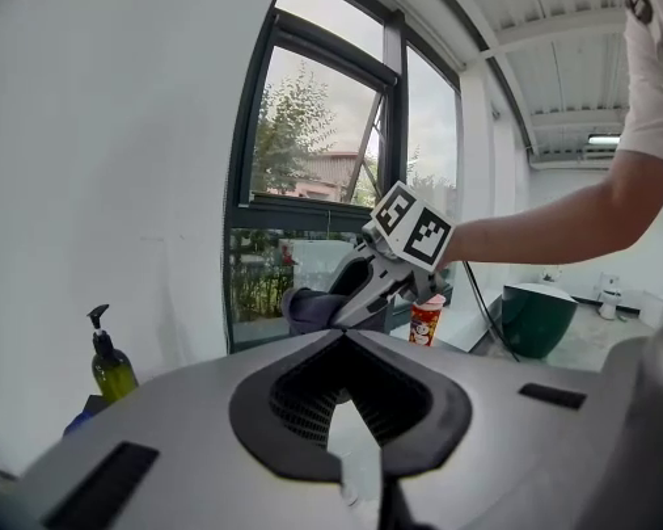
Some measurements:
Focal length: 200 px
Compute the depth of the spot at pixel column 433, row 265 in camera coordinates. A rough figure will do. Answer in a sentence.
The z-distance from the camera to the spot at pixel column 433, row 265 is 8 inches.

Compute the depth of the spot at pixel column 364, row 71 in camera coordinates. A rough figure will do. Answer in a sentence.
The z-distance from the camera to the spot at pixel column 364, row 71 is 27 inches.

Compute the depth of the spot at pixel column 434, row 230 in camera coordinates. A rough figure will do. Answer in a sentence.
The z-distance from the camera to the spot at pixel column 434, row 230 is 8 inches.

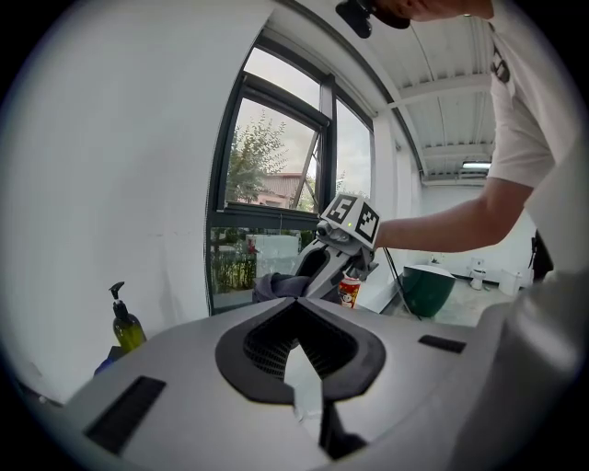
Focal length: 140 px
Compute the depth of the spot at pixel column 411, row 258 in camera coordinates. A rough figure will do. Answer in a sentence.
The z-distance from the camera to the spot at pixel column 411, row 258 is 91 inches.

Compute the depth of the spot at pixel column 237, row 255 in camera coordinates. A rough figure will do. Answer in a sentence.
The z-distance from the camera to the spot at pixel column 237, row 255 is 32 inches.

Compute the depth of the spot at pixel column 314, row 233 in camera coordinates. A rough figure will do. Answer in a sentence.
The z-distance from the camera to the spot at pixel column 314, row 233 is 42 inches.

